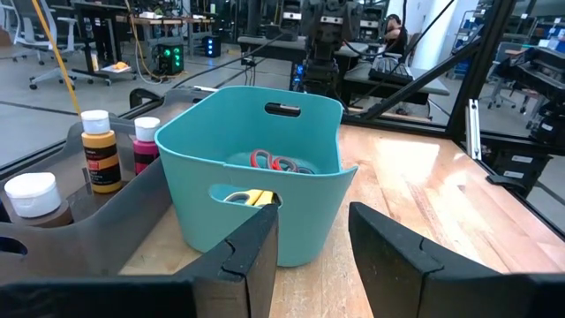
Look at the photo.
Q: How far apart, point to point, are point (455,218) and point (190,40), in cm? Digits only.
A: 584.2
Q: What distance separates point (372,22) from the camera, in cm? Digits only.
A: 51.8
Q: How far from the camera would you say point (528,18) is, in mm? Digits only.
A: 4580
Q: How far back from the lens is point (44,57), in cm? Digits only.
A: 440.2
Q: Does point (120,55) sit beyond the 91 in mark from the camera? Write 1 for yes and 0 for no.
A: 1
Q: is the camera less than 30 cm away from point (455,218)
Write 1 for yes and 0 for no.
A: 0
